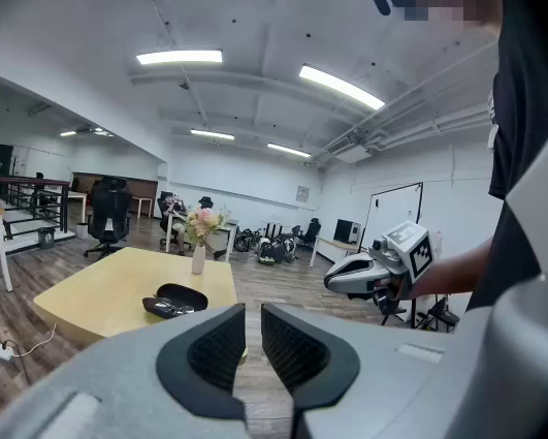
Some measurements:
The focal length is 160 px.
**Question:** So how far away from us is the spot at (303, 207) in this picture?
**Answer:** Depth: 5.833 m.

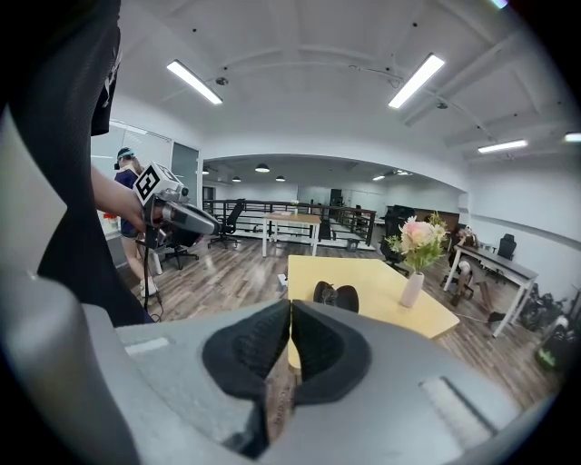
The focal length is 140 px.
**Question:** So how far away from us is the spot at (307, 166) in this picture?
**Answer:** Depth: 4.911 m.

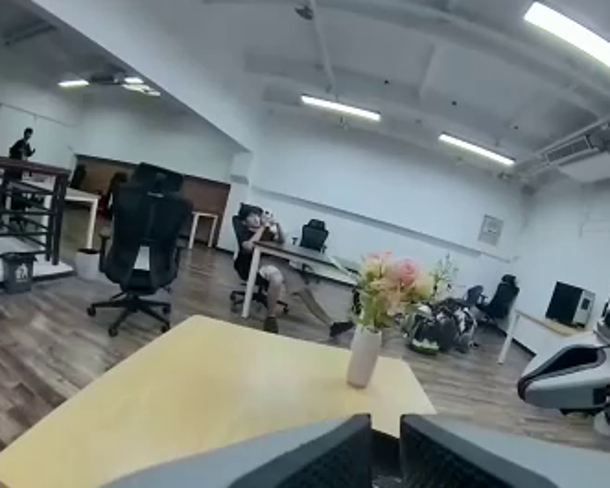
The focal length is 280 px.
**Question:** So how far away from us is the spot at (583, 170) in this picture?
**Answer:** Depth: 2.650 m.

